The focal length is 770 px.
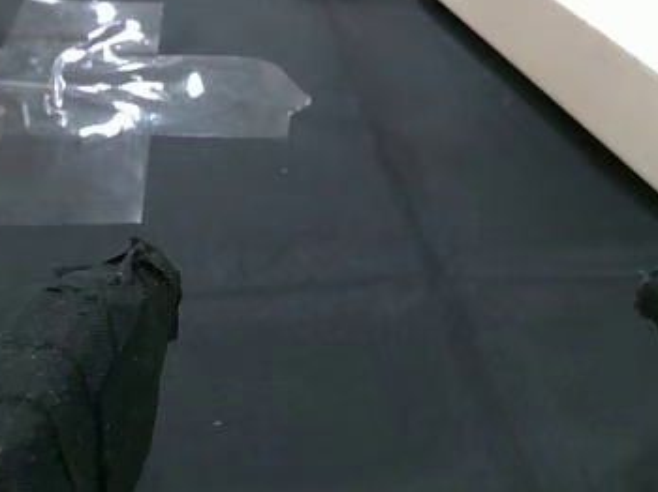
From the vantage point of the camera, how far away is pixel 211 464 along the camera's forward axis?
0.16 m

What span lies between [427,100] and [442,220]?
0.225ft

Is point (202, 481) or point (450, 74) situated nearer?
point (202, 481)

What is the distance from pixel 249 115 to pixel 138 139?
3.9 centimetres

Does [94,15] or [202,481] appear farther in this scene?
[94,15]

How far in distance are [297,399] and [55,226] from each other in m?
0.09

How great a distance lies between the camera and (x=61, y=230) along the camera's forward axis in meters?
0.21

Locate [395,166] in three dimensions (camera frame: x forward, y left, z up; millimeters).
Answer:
(246, -22, 26)

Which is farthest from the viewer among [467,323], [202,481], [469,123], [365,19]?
[365,19]

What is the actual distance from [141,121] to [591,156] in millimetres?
152

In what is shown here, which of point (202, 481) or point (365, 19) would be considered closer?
point (202, 481)

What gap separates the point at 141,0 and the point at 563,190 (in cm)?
19.3

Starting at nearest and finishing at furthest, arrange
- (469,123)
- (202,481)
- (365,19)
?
(202,481) → (469,123) → (365,19)

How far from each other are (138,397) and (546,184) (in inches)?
7.24

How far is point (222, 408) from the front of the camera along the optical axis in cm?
17.2

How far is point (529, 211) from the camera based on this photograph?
0.23 metres

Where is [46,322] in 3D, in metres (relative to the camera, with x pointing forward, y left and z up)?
(0.079, 0.028, -0.008)

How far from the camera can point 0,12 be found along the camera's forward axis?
0.979 feet

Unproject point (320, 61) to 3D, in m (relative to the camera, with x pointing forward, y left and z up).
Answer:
(0.294, 0.003, 0.072)

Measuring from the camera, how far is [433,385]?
0.18m

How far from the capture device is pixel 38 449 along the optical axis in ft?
0.22

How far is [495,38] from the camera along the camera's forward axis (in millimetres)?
314

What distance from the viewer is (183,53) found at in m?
0.29
